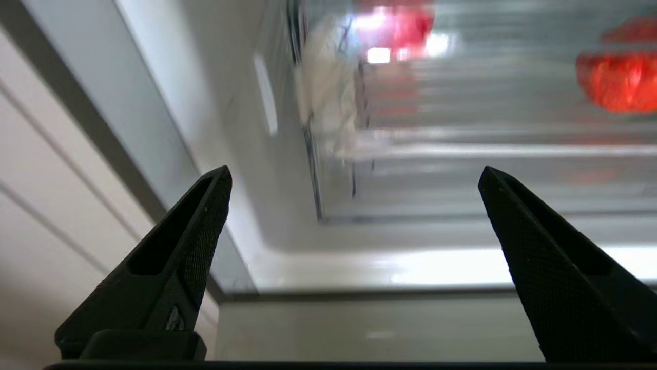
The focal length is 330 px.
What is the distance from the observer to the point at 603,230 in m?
0.224

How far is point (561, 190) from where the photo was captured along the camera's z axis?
0.240 m

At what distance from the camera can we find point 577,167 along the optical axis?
0.820ft

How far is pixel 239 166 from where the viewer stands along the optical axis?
197 millimetres

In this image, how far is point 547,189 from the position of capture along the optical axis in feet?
0.797

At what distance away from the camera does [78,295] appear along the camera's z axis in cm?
33.3

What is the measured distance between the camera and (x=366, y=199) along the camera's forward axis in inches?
9.31

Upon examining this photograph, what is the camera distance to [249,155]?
0.195m

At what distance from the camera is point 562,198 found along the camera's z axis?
239mm
